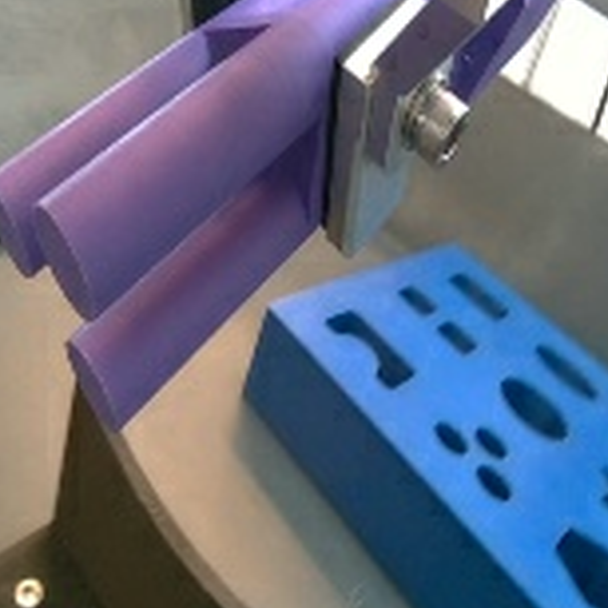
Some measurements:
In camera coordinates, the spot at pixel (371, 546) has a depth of 0.329 meters.
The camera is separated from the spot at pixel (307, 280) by 0.501 meters.
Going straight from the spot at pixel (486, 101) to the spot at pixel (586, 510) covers 0.325 meters.
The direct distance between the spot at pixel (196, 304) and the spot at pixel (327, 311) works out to 0.265 meters.
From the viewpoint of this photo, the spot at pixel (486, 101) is 0.574 meters away.
